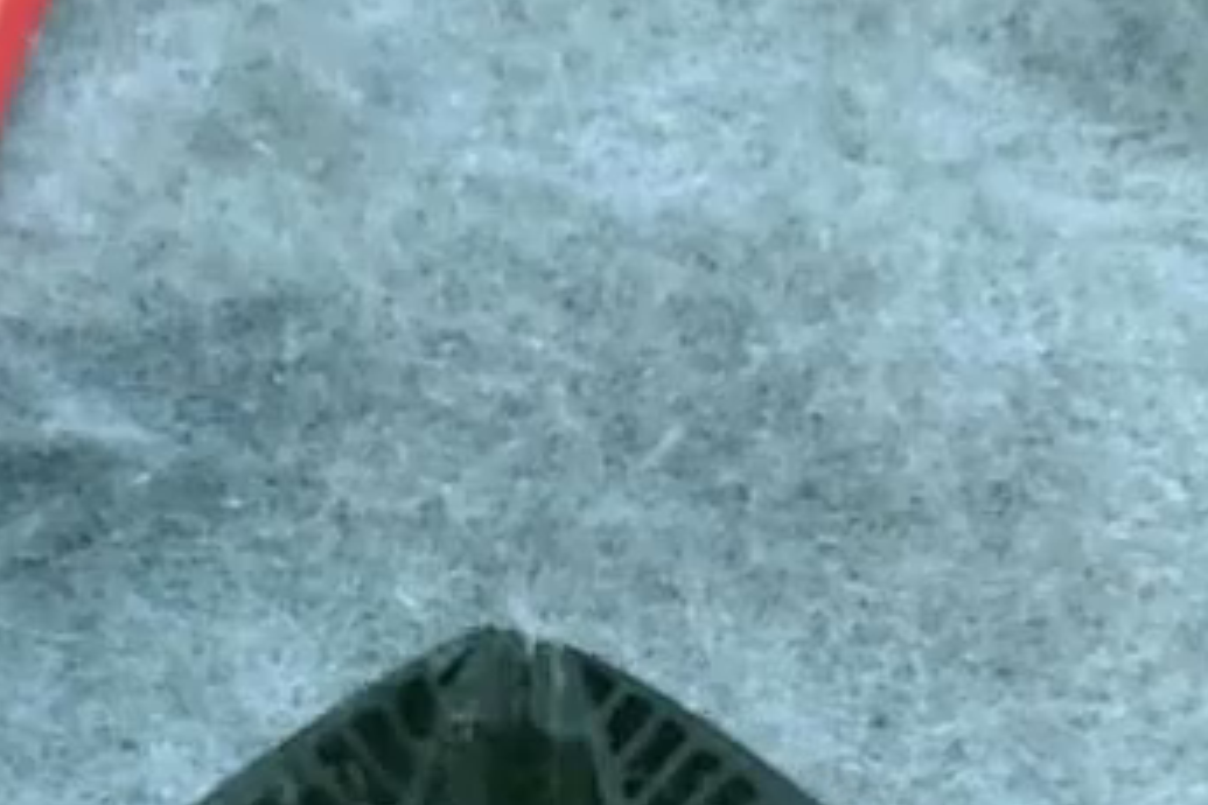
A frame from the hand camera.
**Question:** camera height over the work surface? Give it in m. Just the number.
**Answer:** 0.163

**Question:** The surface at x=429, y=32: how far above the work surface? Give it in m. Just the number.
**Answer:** 0.000

